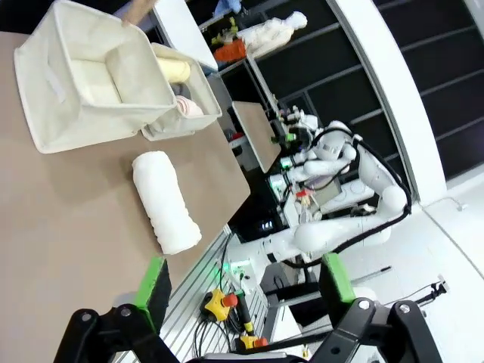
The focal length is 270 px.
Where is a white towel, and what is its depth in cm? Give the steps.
Location: (165, 201)
Endpoints: (144, 153), (184, 250)
Size in the image = sqrt((184 - 144)^2 + (250 - 153)^2) = 105 px
Real size ≈ 20.2 cm
Depth = focal length * real size / size in the image = 270 * 20.2 / 105 = 51.9 cm
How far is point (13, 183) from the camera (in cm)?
28.3
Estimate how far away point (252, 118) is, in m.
2.333
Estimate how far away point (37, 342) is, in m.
0.227
